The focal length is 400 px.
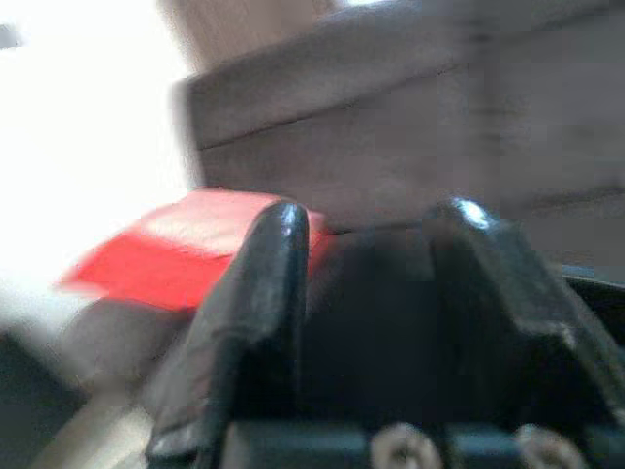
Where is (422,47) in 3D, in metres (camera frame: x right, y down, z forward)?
(0.232, -0.393, 0.835)

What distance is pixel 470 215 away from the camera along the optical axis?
0.081m

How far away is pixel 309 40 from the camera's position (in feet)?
2.961

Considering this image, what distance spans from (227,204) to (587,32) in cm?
83.7

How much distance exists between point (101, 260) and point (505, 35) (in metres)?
1.079

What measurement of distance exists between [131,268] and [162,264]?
0.316 feet

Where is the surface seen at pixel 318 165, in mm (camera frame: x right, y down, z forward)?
(12, -157, 939)

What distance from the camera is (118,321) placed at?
2.900 feet

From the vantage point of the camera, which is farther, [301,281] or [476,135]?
[476,135]

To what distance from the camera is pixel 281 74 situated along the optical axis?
0.953 m

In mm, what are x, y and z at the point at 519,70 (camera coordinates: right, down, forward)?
(418, -328, 797)

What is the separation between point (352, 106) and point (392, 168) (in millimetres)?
175

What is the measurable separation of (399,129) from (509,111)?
0.221 metres

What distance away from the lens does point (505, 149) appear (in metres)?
0.805

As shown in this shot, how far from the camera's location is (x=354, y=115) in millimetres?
897

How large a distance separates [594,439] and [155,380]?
913 mm

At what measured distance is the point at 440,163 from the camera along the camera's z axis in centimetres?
83.6

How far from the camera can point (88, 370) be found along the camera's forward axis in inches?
35.28

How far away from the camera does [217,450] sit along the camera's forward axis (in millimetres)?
61
